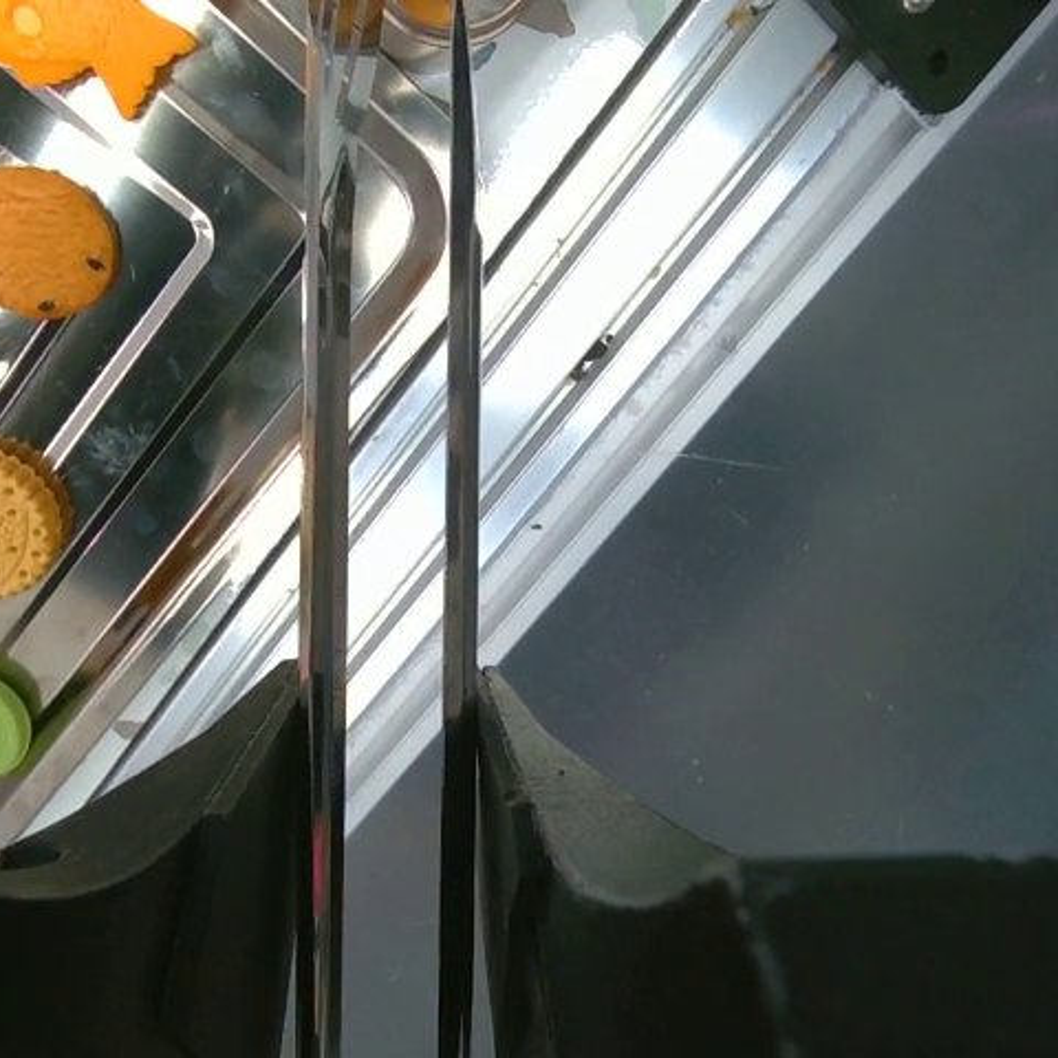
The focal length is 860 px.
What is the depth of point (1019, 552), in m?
0.320
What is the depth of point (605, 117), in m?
0.251
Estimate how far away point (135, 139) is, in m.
0.238
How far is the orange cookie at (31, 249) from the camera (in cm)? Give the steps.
Physical size ≈ 4.0 cm
Edges: (31, 168), (31, 316)
Size in pixels = 316 − 168 = 148 px
Depth = focal length × physical size ÷ size in pixels = 860 × 4.0 ÷ 148 = 23.2 cm
